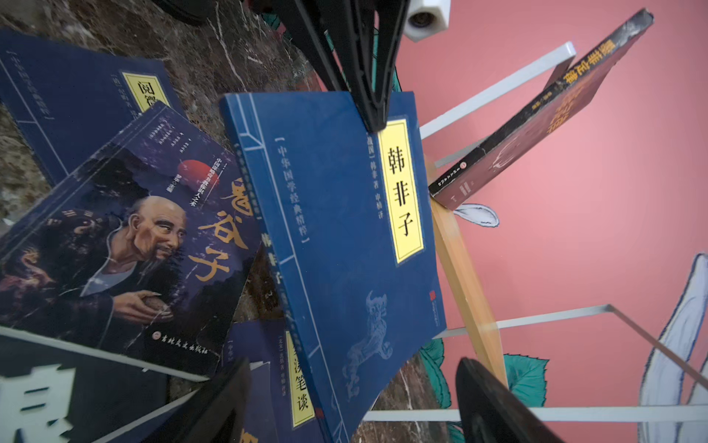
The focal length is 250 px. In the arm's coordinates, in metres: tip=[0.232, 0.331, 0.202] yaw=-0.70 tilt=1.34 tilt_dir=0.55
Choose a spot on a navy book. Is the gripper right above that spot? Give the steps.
Navy book: at (337, 185)
Going straight down, the gripper lands at: (146, 412)
Offset right in the image ≈ -0.015 m (measured in the arm's xy plane; from this camera angle, the point appears right of the landing spot)
Offset up in the image ≈ 0.084 m
Image right, in the arm's axes = (cos(yaw), sin(yaw)) = (cos(-0.70), sin(-0.70)) = (0.765, -0.644)
Image up, in the arm's axes = (-sin(yaw), cos(yaw)) = (0.644, 0.765)
Move = offset right × image right + offset up × image up = -0.015 × (0.765, -0.644) + 0.084 × (0.644, 0.765) = (0.043, 0.074) m
New position = tip + move = (0.232, 0.331) + (0.043, 0.074) = (0.275, 0.405) m
Length of the move = √(0.043² + 0.074²) = 0.086 m
Lined up (within 0.02 m)? 0.086 ≥ 0.02, so no
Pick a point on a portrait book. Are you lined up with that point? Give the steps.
Portrait book: at (126, 259)
Going straight down, the gripper lands at: (146, 412)
Offset right in the image ≈ -0.057 m
Offset up in the image ≈ 0.080 m
Image right, in the arm's axes = (cos(yaw), sin(yaw)) = (cos(-0.70), sin(-0.70)) = (0.765, -0.644)
Image up, in the arm's axes = (-sin(yaw), cos(yaw)) = (0.644, 0.765)
Move = offset right × image right + offset up × image up = -0.057 × (0.765, -0.644) + 0.080 × (0.644, 0.765) = (0.008, 0.098) m
New position = tip + move = (0.232, 0.331) + (0.008, 0.098) = (0.240, 0.429) m
Length of the move = √(0.008² + 0.098²) = 0.098 m
Lined up (within 0.02 m)? 0.098 ≥ 0.02, so no
